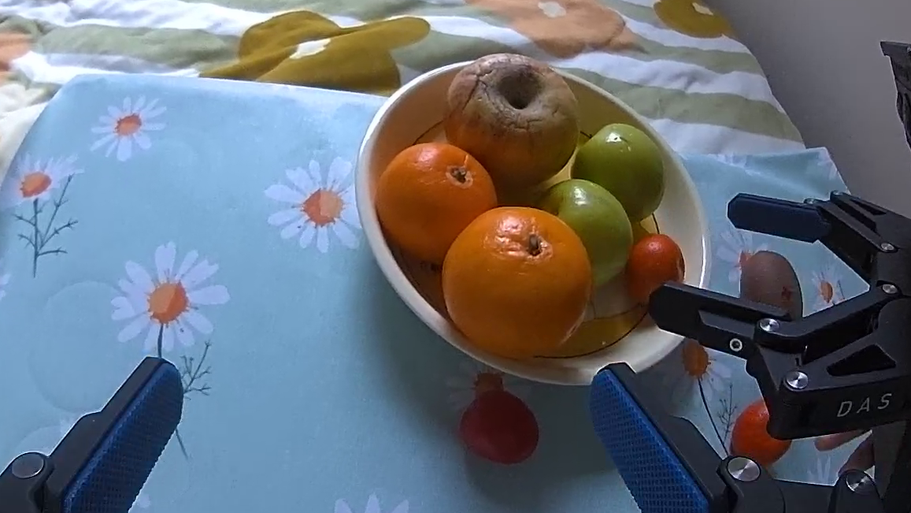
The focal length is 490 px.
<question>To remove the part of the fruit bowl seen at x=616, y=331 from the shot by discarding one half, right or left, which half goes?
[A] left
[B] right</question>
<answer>B</answer>
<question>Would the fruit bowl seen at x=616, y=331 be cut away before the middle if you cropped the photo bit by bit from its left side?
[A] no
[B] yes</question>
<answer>A</answer>
